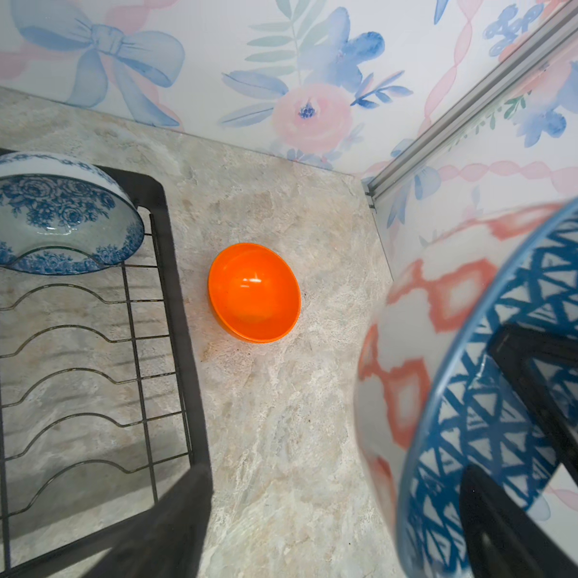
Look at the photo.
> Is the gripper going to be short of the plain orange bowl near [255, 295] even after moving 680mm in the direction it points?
No.
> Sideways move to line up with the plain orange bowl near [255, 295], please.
For the fingers to line up with the plain orange bowl near [255, 295], the hand should shift 9.5cm left.
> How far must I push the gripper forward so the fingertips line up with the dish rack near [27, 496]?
Moving straight along its axis, the tool tip reaches the level of the dish rack near [27, 496] after 9.8cm.
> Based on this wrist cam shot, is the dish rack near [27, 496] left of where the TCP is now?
Yes.
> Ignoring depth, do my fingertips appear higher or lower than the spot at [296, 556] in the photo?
The fingertips are higher in the photo.
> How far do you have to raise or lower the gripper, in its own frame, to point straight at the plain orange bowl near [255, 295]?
The TCP, moving up or down in the gripper's frame to center on the plain orange bowl near [255, 295], needs to go 8.8cm down.
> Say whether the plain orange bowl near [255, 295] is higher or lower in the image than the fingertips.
The plain orange bowl near [255, 295] is higher in the image.
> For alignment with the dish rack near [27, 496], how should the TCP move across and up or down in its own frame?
Aligning the claw with the dish rack near [27, 496] in gripper coordinates takes 23.4cm left and 14.9cm down.
